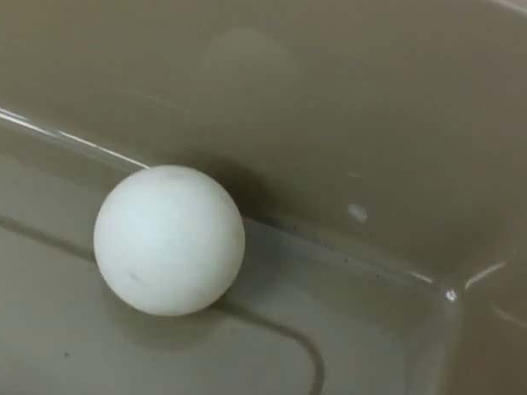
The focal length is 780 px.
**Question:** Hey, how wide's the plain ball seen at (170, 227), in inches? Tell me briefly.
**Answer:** The plain ball seen at (170, 227) is approximately 1.6 in in width.

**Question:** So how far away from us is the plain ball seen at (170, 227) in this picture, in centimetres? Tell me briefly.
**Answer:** In this image, the depth of the plain ball seen at (170, 227) is roughly 19.7 cm.

